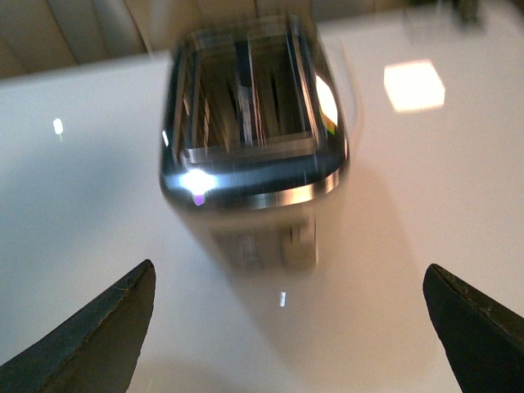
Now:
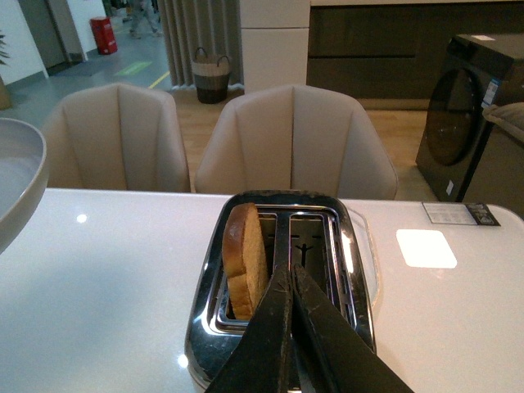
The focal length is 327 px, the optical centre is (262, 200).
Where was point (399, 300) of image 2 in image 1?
[378, 130]
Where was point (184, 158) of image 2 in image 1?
[131, 18]
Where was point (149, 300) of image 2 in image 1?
[131, 172]
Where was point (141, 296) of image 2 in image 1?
[122, 170]
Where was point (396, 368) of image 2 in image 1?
[376, 190]
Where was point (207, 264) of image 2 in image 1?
[168, 111]
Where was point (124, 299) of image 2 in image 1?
[106, 175]
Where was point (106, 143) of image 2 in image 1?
[33, 15]
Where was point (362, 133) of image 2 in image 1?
out of view
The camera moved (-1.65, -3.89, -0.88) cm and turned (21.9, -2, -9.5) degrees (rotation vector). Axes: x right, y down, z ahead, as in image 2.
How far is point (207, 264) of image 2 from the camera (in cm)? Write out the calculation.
Same point in image 1: (168, 111)
Lens distortion: small
With the camera's turn undone = (168, 111) rotated by (-21.9, 2, 9.5) degrees = (189, 225)
Shift in y = 225 - 264 = -39 px
Pixels from centre = 225 - 200 = 25 px
Depth = (focal length × move down - pixels from centre × move ahead) / shift = (327 × (-3.89) - 25 × (-0.88)) / (-39) = (-1272.03 - (-22)) / (-39) = -1250.03 / (-39) = 32.1 cm
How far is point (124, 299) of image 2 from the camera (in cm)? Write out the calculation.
Same point in image 1: (106, 175)
Lens distortion: small
With the camera's turn undone = (106, 175) rotated by (-21.9, 2, 9.5) degrees = (111, 276)
Shift in y = 276 - 299 = -23 px
Pixels from centre = 276 - 200 = 76 px
Depth = (focal length × move down - pixels from centre × move ahead) / shift = (327 × (-3.89) - 76 × (-0.88)) / (-23) = (-1272.03 - (-66.88)) / (-23) = -1205.15 / (-23) = 52.4 cm
